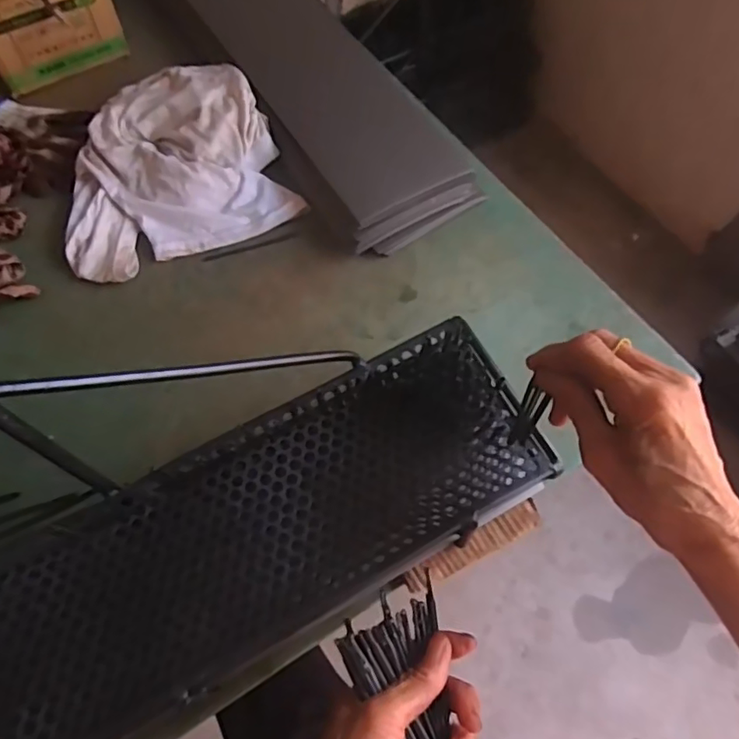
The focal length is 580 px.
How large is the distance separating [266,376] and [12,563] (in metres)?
0.245

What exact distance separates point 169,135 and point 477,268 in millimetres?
368

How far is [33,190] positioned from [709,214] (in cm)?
135.2

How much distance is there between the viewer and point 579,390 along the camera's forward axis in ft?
1.085

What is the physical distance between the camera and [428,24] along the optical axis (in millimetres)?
1141

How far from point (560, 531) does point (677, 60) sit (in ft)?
3.356

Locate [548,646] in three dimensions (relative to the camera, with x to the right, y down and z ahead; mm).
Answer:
(307, 476, 993)

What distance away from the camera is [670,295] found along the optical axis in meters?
1.294

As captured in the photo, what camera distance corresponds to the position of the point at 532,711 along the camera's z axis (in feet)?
3.111

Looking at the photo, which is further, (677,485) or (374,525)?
(374,525)

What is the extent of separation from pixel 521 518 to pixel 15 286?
535 mm

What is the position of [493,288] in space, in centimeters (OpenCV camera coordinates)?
(12.9, -8.5, 60.1)

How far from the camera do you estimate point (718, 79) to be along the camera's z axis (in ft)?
3.854

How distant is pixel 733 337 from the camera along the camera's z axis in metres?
1.035

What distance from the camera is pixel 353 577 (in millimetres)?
404

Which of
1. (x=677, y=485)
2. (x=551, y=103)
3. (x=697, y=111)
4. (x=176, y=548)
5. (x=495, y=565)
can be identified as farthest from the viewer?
(x=551, y=103)

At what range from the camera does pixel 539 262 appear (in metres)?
0.613

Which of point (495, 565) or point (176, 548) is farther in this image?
point (495, 565)

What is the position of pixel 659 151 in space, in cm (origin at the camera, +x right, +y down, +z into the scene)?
(69.9, -52.6, 139.0)

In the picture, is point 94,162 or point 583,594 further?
point 583,594

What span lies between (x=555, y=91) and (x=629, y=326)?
1.239m

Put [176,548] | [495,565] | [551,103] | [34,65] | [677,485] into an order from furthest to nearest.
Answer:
[551,103]
[495,565]
[34,65]
[176,548]
[677,485]

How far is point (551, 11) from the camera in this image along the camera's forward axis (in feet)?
4.658
